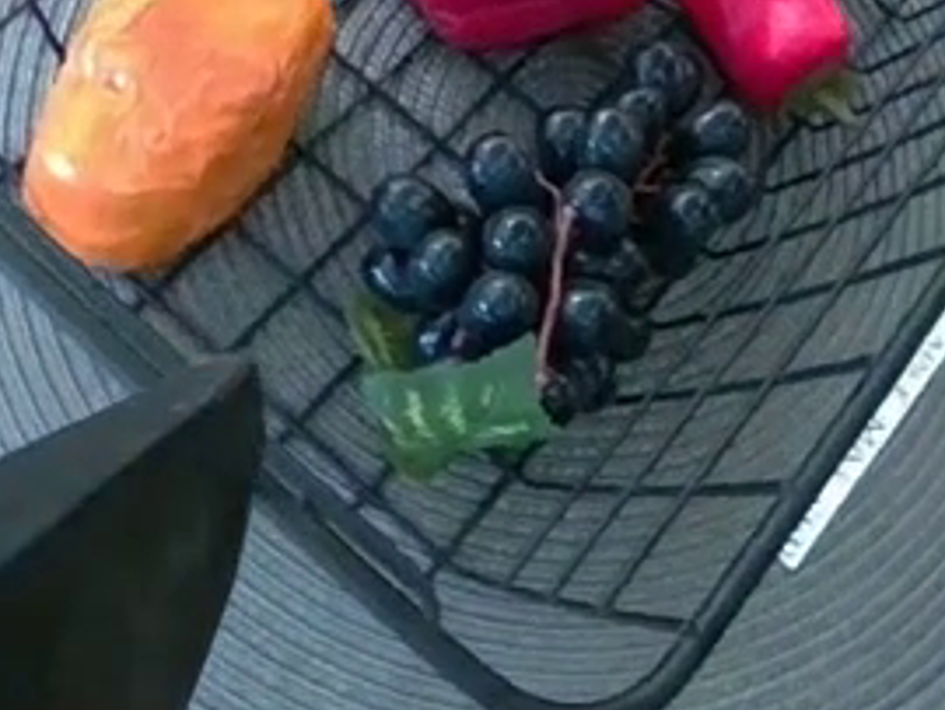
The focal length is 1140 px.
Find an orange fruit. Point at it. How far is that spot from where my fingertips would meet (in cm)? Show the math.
Where the fingertips would meet: pixel (672, 418), depth: about 11.0 cm
Orange fruit: pixel (173, 89), depth: about 25.4 cm
Forward = object depth - fingertip depth = 25.4 - 11.0 = 14.4 cm
Right of the fingertips: about -9.9 cm
Down from the fingertips: about -4.9 cm
Straight-line distance = sqrt(forward^2 + right^2 + down^2) = sqrt(14.4^2 + (-9.9)^2 + (-4.9)^2) = 18.1 cm
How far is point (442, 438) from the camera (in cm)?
26.0
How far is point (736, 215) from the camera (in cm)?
29.8
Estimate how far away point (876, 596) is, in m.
0.30
